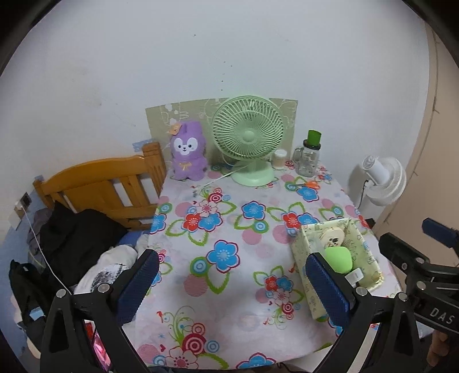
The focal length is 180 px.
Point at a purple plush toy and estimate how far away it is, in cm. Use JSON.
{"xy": [188, 143], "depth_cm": 60.4}
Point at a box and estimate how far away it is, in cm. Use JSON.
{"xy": [364, 259], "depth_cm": 31.0}
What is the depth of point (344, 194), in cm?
59.1
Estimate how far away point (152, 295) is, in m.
0.349
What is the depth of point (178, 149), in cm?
60.9
